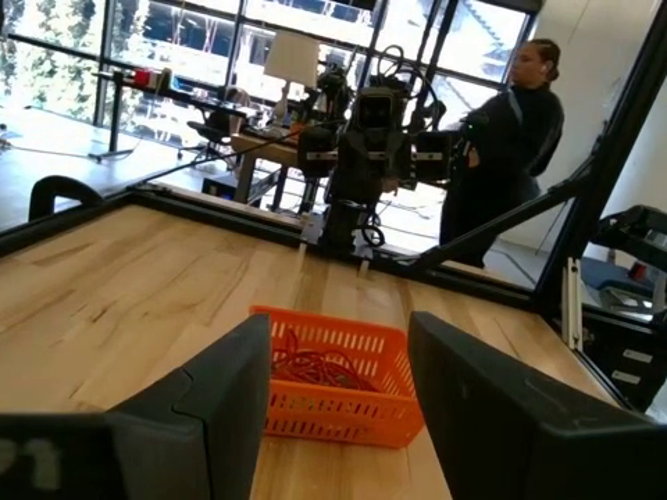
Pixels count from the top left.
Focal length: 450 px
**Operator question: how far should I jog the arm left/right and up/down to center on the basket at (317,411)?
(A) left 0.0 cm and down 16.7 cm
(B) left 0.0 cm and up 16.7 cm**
A

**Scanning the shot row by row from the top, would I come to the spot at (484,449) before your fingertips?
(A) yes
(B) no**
B

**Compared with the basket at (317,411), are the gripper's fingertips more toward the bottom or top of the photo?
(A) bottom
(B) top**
B

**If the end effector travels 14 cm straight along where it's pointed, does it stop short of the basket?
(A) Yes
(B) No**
A

